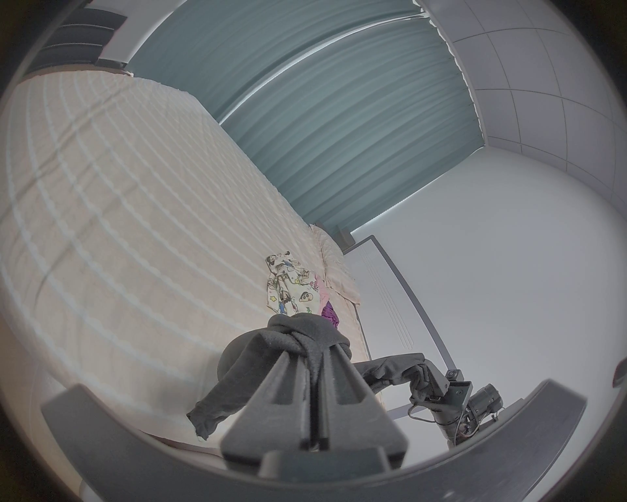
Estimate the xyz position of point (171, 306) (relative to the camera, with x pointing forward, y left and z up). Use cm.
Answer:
(26.0, 27.3, -10.7)

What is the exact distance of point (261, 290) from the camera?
0.528m

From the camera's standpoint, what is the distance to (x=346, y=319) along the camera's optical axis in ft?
3.342

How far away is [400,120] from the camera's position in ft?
4.287

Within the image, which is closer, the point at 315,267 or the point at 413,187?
the point at 315,267

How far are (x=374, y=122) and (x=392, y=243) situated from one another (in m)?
1.176

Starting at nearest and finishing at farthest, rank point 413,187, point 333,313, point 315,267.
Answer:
1. point 333,313
2. point 315,267
3. point 413,187

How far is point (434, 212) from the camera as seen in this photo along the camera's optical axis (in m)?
1.381

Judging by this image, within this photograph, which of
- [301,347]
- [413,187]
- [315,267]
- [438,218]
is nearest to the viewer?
[301,347]

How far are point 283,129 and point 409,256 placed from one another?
61.12 inches

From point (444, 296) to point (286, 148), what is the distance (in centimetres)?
174.0

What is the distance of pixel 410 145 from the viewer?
4.772ft

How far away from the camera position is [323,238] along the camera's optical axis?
1.442 metres

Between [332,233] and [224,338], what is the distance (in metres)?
1.835

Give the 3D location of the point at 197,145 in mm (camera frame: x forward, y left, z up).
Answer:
(616, 537, 491)

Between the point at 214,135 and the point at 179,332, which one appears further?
the point at 214,135

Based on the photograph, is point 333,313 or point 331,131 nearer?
point 333,313

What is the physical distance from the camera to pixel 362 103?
47.97 inches

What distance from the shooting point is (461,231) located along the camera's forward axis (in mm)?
1080

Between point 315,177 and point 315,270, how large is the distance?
1.029 metres

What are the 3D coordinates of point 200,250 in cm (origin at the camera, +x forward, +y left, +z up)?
(39.4, 29.3, 0.0)

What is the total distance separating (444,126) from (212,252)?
94.14 inches

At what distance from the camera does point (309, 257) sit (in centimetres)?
106.5
